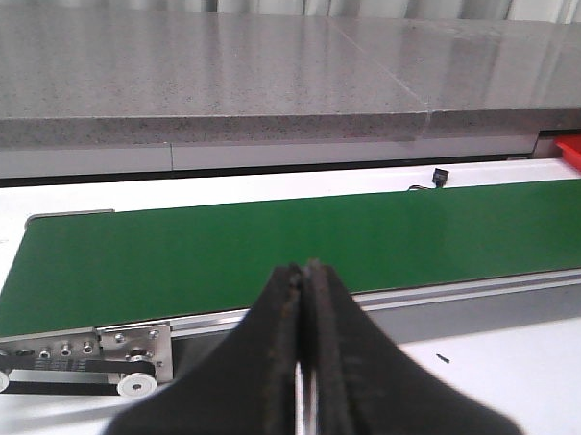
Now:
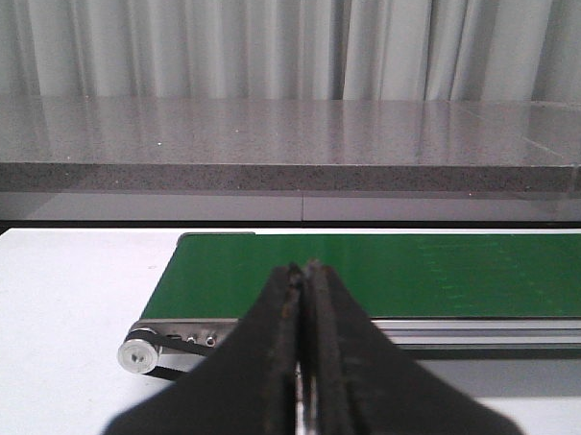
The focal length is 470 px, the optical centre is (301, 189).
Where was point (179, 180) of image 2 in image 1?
[24, 135]
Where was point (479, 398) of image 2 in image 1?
hidden
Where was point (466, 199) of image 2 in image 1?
[333, 144]
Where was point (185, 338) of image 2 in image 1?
[37, 353]
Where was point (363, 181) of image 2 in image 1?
[233, 132]
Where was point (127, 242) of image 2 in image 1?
out of view
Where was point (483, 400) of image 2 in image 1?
hidden
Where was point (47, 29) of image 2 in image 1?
out of view
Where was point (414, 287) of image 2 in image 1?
[272, 267]
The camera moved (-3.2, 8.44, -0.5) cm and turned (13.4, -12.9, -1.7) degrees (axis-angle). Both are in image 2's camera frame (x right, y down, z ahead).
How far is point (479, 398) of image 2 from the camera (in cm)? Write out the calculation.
In image 1: hidden, so can't triangulate
Depth by eye ≈ 37.1 cm
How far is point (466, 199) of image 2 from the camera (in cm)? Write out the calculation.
In image 1: (333, 144)
Lens distortion: small
Corrected for the turn = (333, 144) rotated by (-13.4, 12.9, 1.7) degrees = (444, 258)
Parallax in y = 258 − 199 = 59 px
Pixels from centre = 258 − 189 = 69 px
Depth = (focal length × move down − pixels from centre × move ahead) ÷ parallax = (470 × 8.44 − 69 × (-0.5)) ÷ 59 = (3966.8 − (-34.5)) ÷ 59 = 4001.3 ÷ 59 = 67.8 cm
